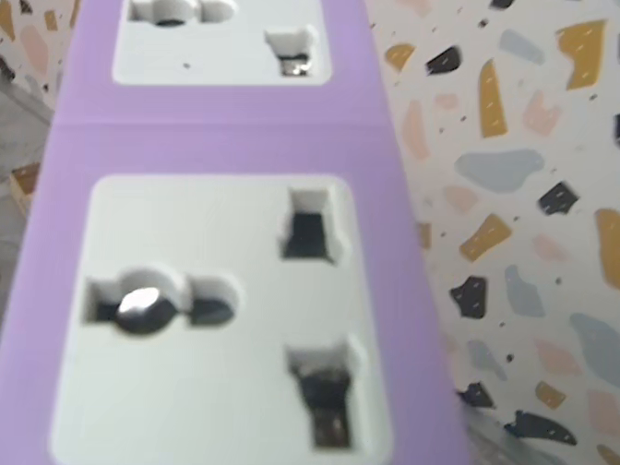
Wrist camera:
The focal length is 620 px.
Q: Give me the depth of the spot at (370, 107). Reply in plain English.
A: The distance between the camera and the spot at (370, 107) comes out to 3.3 inches.
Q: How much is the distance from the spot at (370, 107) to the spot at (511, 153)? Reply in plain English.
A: In the real scene, the spot at (370, 107) and the spot at (511, 153) are separated by 17.4 inches, point to point.
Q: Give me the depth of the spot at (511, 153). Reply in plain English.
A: The distance between the lens and the spot at (511, 153) is 19.7 inches.
